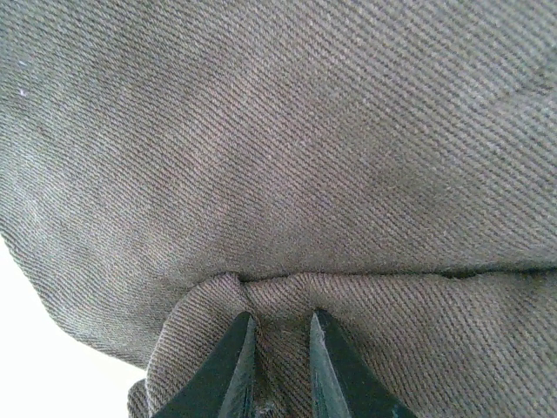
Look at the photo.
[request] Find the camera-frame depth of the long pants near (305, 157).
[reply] about 87 mm
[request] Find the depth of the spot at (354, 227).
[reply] about 89 mm
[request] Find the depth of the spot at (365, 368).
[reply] about 62 mm
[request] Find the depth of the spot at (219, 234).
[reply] about 94 mm
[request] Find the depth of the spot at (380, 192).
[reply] about 85 mm
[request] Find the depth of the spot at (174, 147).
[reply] about 92 mm
